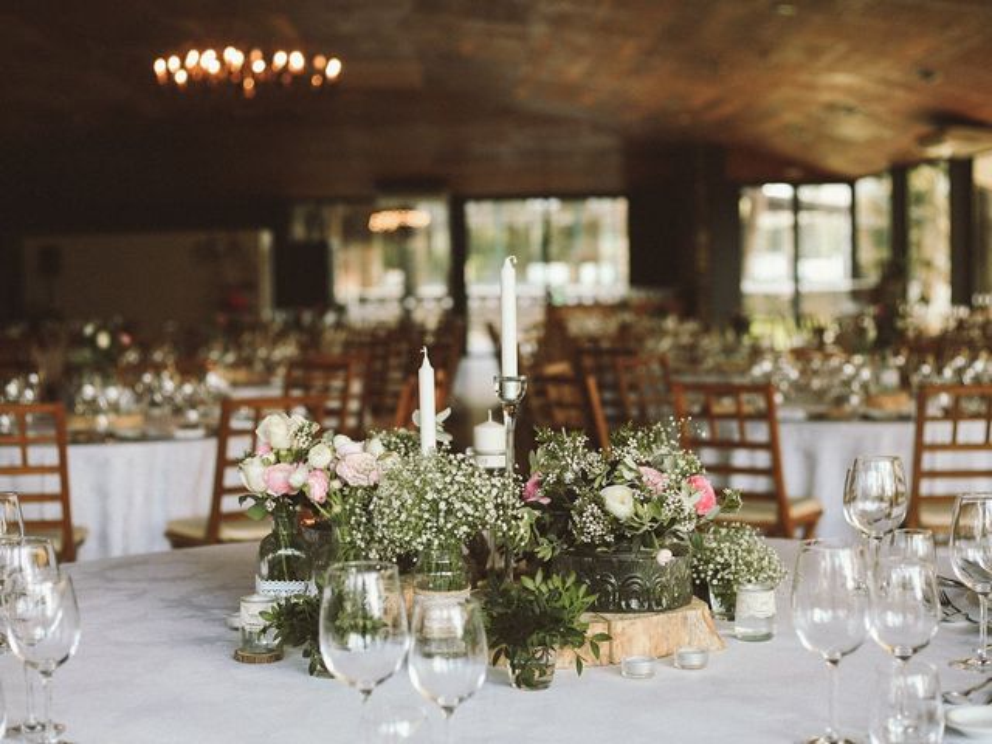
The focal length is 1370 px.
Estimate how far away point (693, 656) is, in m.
1.967
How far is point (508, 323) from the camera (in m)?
2.066
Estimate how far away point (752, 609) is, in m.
2.135
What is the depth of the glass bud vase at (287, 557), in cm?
218.2
